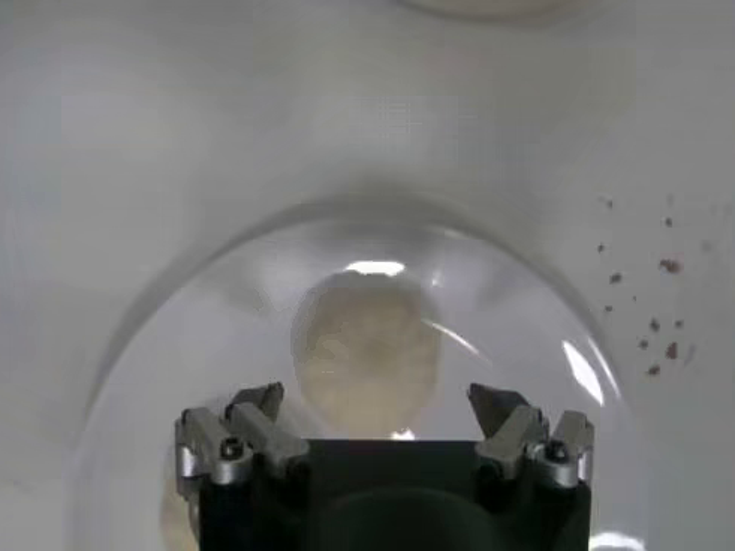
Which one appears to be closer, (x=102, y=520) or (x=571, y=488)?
(x=571, y=488)

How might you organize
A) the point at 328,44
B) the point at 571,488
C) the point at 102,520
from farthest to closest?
1. the point at 328,44
2. the point at 102,520
3. the point at 571,488

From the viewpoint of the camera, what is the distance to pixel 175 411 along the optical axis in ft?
0.892

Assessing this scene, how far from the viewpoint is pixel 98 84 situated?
29.4cm

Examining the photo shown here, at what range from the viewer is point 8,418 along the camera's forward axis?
10.48 inches

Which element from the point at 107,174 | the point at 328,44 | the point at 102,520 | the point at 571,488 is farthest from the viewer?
the point at 328,44

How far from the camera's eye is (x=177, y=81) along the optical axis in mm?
302

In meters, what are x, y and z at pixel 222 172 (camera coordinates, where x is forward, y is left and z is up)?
(0.300, 0.088, 0.062)

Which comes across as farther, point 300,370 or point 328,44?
point 328,44

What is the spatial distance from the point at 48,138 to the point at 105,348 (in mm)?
128

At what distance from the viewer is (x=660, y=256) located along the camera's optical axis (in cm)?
33.7

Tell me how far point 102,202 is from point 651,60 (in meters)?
0.376

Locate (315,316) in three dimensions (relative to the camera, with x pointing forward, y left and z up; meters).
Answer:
(0.288, 0.031, -0.024)

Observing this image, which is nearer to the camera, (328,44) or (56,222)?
(56,222)

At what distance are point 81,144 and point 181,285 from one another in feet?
0.338

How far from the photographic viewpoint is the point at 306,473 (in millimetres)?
150

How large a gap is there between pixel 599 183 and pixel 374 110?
0.518 feet

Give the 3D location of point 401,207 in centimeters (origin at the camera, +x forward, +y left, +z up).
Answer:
(31.4, -2.1, 4.3)

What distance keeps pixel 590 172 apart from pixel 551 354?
0.127m

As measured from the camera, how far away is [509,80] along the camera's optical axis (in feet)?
1.097

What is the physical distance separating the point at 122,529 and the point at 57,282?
0.142 m

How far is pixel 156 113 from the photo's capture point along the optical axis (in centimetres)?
29.8

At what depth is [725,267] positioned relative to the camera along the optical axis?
0.343 metres
